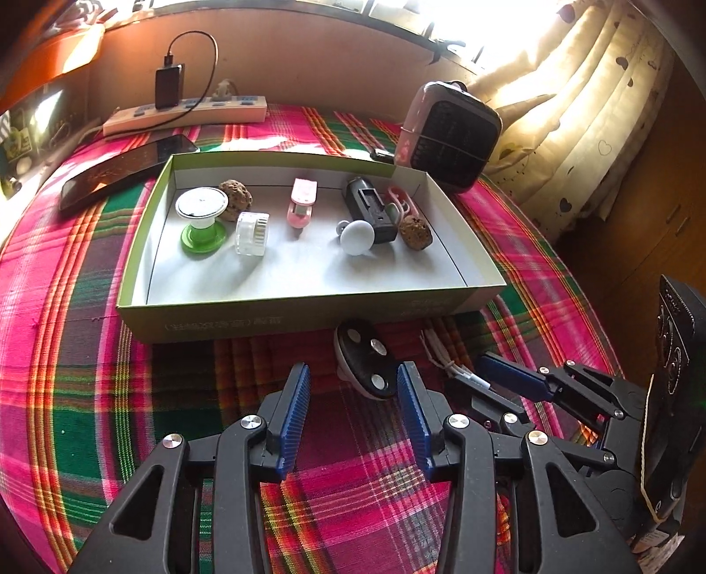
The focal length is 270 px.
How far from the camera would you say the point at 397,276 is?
0.198 m

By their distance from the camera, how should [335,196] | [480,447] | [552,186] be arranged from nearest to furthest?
[480,447]
[335,196]
[552,186]

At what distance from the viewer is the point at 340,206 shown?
22.5cm

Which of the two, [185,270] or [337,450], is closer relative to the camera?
[337,450]

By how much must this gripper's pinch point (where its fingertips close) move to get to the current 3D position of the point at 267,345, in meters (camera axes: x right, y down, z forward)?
(-0.045, -0.010, 0.008)

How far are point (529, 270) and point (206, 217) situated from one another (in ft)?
1.103

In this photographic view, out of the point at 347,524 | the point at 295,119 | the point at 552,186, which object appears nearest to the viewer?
the point at 347,524

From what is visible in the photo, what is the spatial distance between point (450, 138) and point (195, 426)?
34.2cm

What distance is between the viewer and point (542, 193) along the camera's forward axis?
2.180ft

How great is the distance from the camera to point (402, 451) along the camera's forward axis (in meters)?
0.126

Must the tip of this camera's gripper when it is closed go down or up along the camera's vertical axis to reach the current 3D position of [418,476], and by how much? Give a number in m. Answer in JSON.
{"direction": "down", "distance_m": 0.058}

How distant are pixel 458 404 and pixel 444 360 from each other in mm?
30

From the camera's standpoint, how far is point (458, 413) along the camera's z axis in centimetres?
14.8

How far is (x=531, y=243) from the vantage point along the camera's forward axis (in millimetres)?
339

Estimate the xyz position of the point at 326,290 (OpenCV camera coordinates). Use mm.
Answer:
(-17, -6, 170)

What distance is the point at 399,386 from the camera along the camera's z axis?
11.0 cm

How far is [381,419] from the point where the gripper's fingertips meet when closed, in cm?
3.2

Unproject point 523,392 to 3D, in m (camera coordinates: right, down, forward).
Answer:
(0.108, 0.058, 0.140)

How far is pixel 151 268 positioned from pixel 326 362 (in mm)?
122

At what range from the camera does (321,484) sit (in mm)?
106

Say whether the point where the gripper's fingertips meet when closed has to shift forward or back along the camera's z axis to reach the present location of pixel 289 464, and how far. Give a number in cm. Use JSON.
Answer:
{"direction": "back", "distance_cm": 5.9}

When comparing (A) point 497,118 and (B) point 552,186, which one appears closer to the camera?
(A) point 497,118

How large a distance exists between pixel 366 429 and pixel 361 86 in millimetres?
567

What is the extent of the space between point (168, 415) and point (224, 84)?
0.422 meters

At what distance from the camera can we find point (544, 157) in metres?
0.533

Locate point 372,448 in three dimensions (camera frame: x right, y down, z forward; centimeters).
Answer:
(1.0, 7.5, 12.3)

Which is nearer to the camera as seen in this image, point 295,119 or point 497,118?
point 497,118
